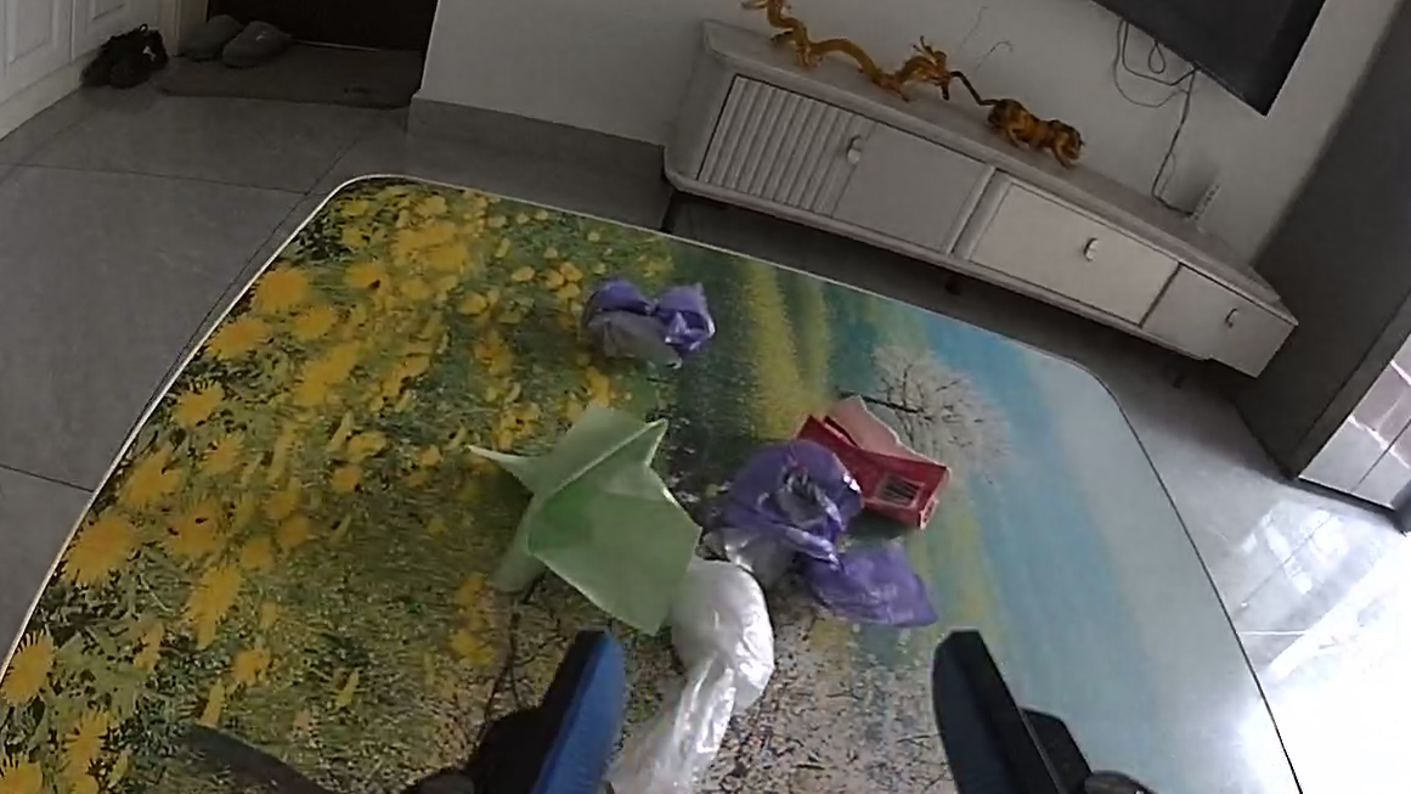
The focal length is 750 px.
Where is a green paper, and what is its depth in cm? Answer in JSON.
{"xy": [603, 523], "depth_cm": 24.5}
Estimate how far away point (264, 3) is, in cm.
158.5
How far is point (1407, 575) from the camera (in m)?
1.818
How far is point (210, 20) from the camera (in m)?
1.490
